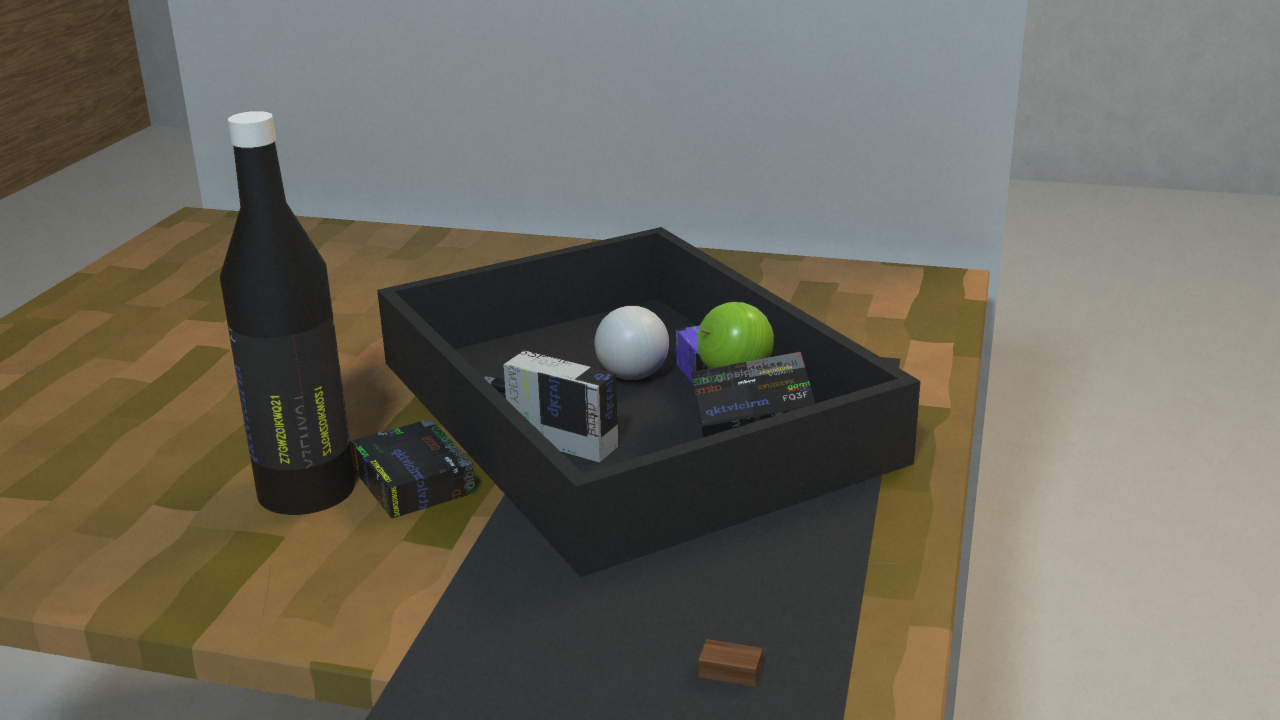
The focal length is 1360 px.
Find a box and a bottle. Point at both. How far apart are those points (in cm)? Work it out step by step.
Box: at (565, 403), depth ≈ 108.8 cm
Bottle: at (283, 338), depth ≈ 97.6 cm
Difference in the image plane ≈ 20.3 cm
Depth difference = 108.8 - 97.6 = 11.2 cm
Straight-line distance = √(difference in the image plane² + depth difference²) = √(20.3² + 11.2²) = 23.2 cm
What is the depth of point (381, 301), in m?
1.237
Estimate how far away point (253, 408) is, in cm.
100.7
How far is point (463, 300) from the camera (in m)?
1.275
